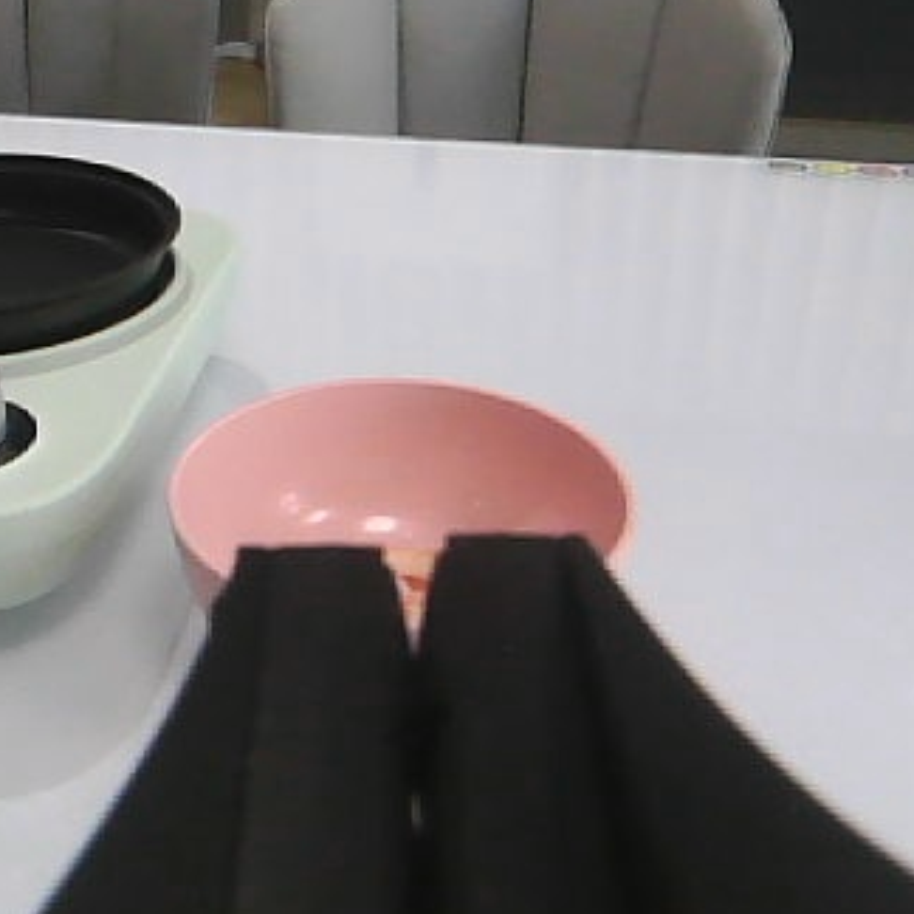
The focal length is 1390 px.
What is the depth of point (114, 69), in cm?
178.3
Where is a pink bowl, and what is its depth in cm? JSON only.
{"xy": [393, 466], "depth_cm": 44.1}
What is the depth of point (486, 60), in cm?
134.9
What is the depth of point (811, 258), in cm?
74.0
